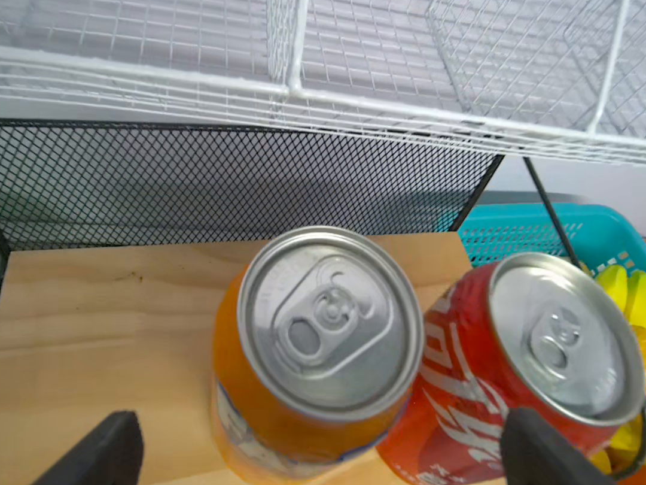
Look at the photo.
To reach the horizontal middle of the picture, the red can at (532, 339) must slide left.
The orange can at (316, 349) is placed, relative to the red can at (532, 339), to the left in this shot.
